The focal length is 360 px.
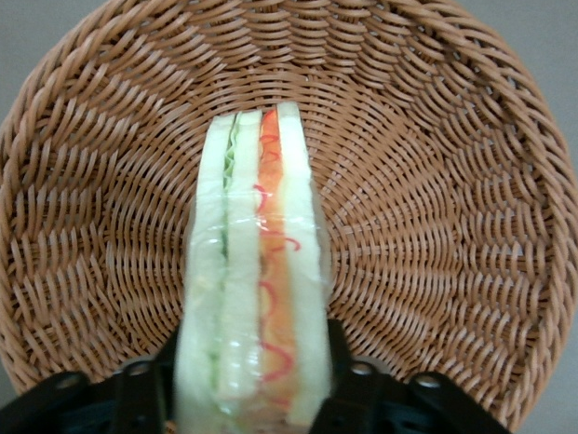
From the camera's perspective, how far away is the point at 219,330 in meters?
0.121

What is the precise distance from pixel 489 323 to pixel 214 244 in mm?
162

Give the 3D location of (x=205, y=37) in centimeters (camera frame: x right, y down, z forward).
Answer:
(-4.2, -8.9, 17.9)

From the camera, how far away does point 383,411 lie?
0.100 metres

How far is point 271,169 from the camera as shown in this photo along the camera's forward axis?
14.7 centimetres

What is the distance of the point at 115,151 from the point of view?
0.665 feet

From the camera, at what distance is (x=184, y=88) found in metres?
0.198

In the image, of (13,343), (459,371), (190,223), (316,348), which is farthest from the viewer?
(459,371)

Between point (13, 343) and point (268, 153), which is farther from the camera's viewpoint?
point (13, 343)

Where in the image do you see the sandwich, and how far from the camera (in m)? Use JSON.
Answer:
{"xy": [254, 271], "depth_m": 0.128}

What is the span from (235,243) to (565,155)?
15.7cm

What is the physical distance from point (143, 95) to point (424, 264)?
18.7 cm

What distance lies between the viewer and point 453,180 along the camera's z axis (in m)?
0.212

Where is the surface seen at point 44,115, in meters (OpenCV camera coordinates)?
(-0.114, -0.048, 0.168)

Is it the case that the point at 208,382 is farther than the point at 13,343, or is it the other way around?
the point at 13,343

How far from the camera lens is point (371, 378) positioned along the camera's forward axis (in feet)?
0.357

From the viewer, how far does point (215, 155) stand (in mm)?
155

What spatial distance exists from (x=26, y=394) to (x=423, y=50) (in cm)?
20.2
